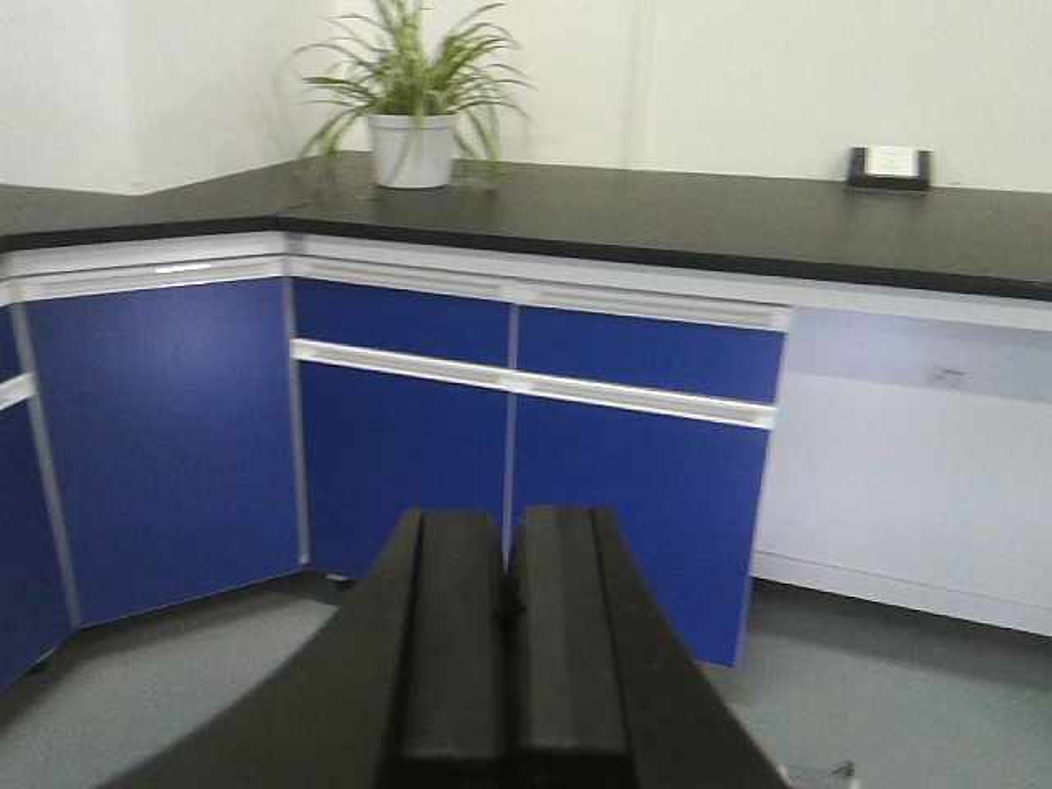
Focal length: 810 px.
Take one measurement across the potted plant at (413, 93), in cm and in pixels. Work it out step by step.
Actual size ≈ 44.2 cm
Edges: (315, 90), (512, 97)
Apparent size = √((512 − 315)² + (97 − 90)²) = 197 px
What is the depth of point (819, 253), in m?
1.100
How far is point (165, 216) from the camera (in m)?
1.248
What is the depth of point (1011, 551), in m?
1.476
